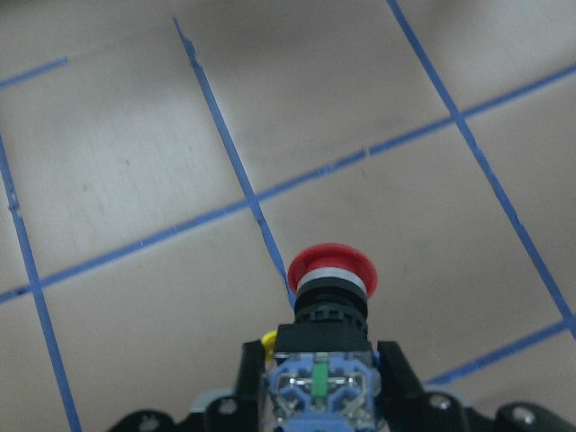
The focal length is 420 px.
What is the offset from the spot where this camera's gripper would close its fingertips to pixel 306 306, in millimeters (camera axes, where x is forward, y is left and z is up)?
(19, 5, 19)

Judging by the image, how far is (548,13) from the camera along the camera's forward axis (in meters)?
0.47

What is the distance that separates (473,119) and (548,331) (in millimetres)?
226

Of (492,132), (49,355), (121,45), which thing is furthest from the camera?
(121,45)

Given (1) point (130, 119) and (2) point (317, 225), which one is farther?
(1) point (130, 119)

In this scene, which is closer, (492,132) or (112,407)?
(112,407)

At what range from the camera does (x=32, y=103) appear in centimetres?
47.6

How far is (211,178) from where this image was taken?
1.467 ft

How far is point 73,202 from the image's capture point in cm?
44.8

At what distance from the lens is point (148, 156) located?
456 millimetres

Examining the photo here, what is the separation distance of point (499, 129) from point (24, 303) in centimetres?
52.8

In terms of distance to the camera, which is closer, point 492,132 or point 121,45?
point 492,132

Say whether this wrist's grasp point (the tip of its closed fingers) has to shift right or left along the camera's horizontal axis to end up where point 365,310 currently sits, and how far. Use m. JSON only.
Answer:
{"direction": "right", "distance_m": 0.022}

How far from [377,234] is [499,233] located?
4.83 inches

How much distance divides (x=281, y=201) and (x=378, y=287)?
0.433ft

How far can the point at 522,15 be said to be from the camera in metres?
0.47

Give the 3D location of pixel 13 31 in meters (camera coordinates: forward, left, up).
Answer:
(0.499, 0.332, 0.222)

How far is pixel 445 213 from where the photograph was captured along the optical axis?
0.43 metres

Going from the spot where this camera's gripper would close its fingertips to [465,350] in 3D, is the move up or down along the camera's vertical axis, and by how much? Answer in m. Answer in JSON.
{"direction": "down", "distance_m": 0.071}

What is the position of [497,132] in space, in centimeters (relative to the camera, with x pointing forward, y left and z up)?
(44.5, -22.1, 8.9)

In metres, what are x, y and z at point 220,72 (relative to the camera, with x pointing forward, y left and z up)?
(0.474, 0.078, 0.163)

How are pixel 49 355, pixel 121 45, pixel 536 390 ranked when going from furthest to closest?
1. pixel 121 45
2. pixel 49 355
3. pixel 536 390

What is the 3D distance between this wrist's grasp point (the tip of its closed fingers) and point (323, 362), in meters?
0.02

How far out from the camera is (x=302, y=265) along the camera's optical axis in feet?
0.70

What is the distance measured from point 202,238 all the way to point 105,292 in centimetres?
11.1

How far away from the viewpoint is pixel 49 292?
1.404 feet

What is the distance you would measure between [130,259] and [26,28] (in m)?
0.32
